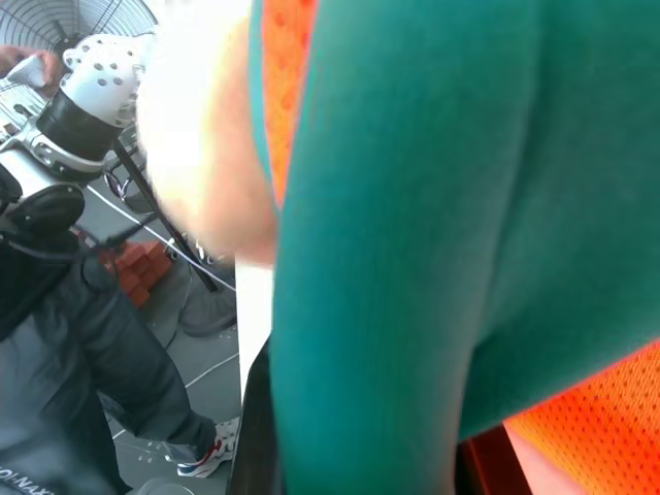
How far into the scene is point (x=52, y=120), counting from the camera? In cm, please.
approx. 28.5 centimetres
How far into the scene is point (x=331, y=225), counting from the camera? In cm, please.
approx. 5.4 centimetres
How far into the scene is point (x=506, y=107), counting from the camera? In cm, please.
approx. 5.2 centimetres
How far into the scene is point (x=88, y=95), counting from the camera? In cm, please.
approx. 27.9 centimetres
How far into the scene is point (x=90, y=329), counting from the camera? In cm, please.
approx. 65.6 centimetres
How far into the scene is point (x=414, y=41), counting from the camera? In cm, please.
approx. 5.0 centimetres
